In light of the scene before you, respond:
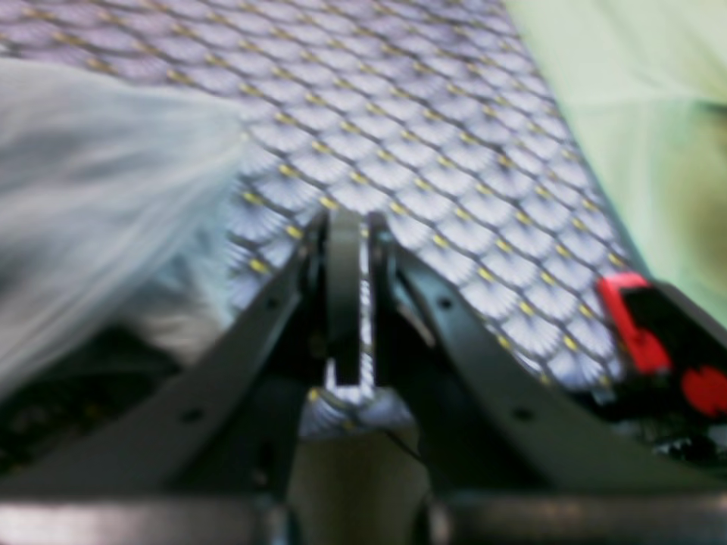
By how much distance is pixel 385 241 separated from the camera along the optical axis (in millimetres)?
99

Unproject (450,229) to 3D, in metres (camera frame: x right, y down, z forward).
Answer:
(0.049, -0.024, 0.234)

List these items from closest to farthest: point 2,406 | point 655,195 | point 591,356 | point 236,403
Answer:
point 236,403
point 2,406
point 591,356
point 655,195

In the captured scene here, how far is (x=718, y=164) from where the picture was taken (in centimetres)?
34.9

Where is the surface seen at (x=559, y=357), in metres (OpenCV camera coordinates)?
(0.101, 0.044, 0.213)

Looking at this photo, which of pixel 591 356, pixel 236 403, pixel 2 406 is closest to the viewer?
pixel 236 403

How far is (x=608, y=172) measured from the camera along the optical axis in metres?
0.298

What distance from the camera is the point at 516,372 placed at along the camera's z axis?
0.066m

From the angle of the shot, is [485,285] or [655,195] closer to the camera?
[485,285]

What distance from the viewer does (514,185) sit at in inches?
10.36

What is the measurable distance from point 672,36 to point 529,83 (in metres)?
0.260

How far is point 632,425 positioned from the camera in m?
0.226

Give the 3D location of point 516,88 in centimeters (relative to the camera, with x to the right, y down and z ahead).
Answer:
(11.4, -13.7, 30.9)

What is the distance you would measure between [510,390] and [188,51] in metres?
0.267

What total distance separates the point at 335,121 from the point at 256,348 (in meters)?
0.209

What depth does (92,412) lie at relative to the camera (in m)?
0.148

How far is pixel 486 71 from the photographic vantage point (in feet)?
1.010

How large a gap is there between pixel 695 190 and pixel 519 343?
0.768 ft

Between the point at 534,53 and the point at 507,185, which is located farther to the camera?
the point at 534,53

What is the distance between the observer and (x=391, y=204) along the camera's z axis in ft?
0.761

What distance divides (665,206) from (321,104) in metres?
0.256

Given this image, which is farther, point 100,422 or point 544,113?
point 544,113

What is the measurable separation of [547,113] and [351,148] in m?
0.162
